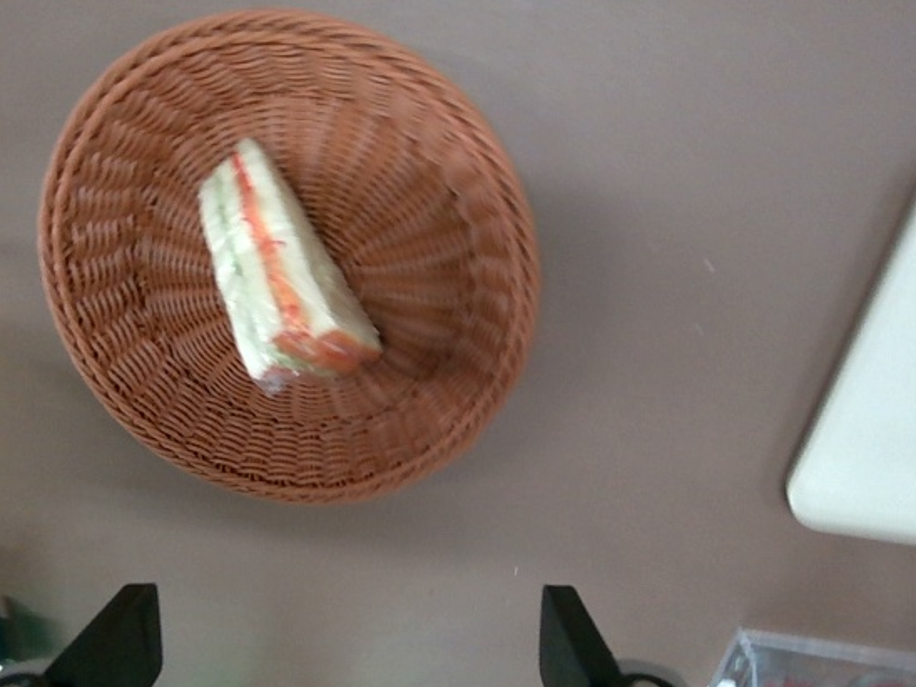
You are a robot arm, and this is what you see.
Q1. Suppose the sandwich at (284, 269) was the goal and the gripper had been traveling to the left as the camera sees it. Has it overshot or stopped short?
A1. stopped short

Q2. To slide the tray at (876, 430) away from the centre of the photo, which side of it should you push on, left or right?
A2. left

